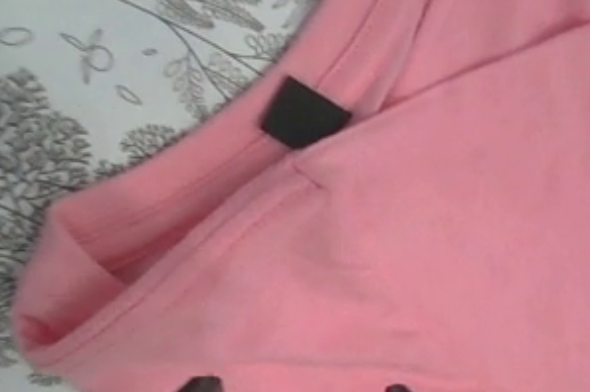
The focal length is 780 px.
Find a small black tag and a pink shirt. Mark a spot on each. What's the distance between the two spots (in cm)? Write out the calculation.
Small black tag: pixel (303, 117), depth ≈ 20.5 cm
Pink shirt: pixel (581, 222), depth ≈ 25.3 cm
Difference across the image ≈ 9.3 cm
Depth difference = 25.3 - 20.5 = 4.8 cm
Straight-line distance = sqrt(difference across the image^2 + depth difference^2) = sqrt(9.3^2 + 4.8^2) = 10.5 cm
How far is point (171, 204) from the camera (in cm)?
20.3
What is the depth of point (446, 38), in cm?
21.6
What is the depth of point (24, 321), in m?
0.195
